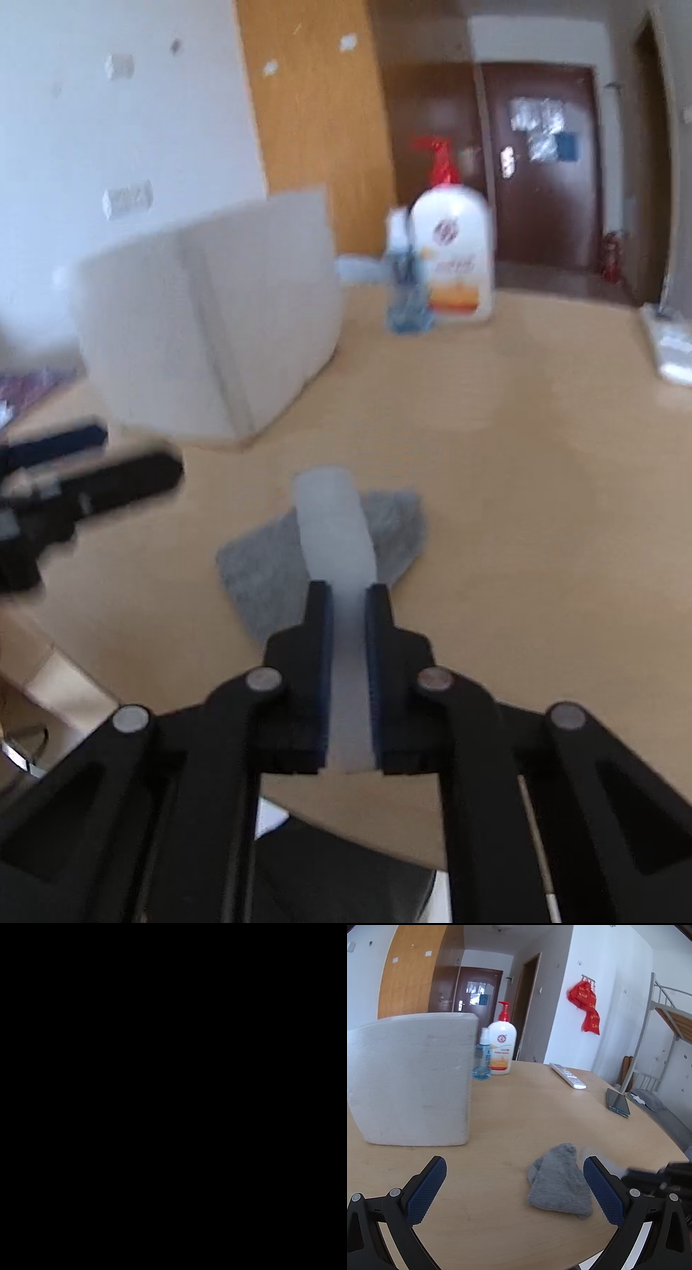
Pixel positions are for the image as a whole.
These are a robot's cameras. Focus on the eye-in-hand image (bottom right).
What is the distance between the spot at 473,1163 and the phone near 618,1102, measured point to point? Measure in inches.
17.3 in
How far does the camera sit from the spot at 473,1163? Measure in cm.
18.6 cm
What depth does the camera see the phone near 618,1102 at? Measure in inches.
17.0 in
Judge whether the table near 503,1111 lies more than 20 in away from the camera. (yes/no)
no
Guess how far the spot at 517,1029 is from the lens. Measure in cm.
284.1 cm
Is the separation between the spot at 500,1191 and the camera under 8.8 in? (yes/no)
yes
